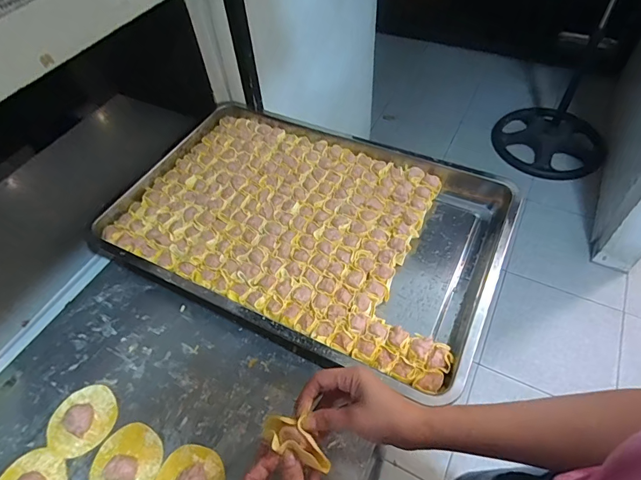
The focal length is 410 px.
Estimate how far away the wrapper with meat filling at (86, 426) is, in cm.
50.0
